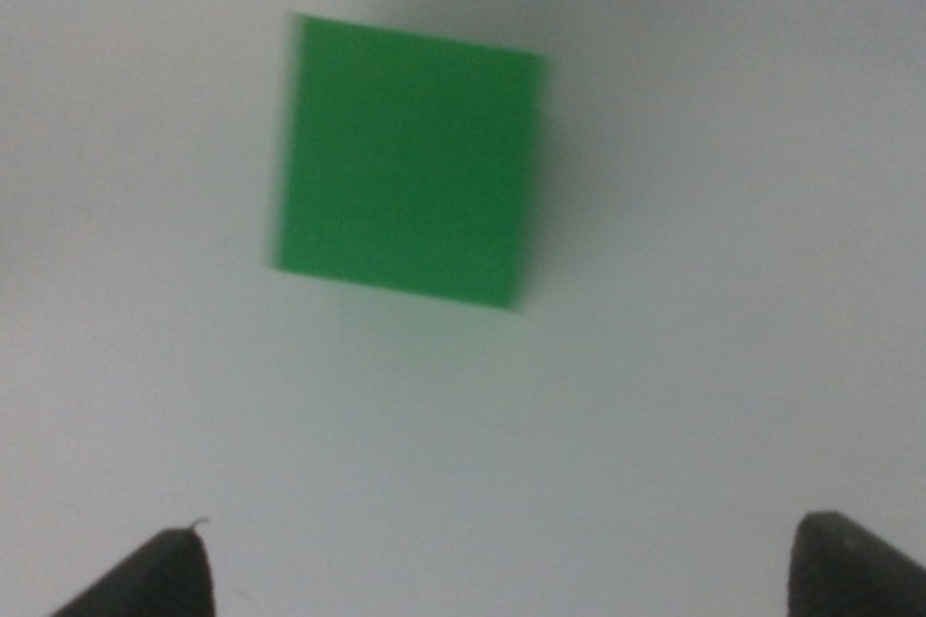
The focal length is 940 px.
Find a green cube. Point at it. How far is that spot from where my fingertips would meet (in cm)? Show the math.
Where the fingertips would meet: pixel (507, 583), depth ≈ 11.9 cm
Green cube: pixel (409, 161), depth ≈ 18.6 cm
Forward = object depth - fingertip depth = 18.6 - 11.9 = 6.7 cm
Right of the fingertips ≈ -1.7 cm
Down from the fingertips ≈ -6.7 cm
Total distance = √(forward² + right² + down²) = √(6.7² + (-1.7)² + (-6.7)²) = 9.6 cm
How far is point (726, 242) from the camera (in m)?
0.231
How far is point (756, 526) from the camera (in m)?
0.235
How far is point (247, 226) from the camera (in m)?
0.234
